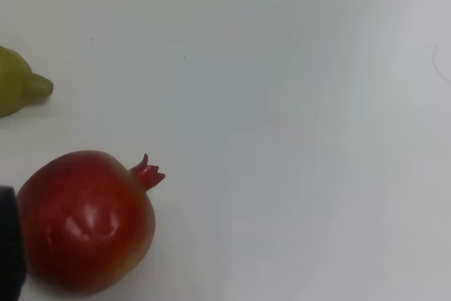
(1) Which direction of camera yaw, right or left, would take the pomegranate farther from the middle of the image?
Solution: right
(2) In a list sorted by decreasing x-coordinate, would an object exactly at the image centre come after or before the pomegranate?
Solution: before
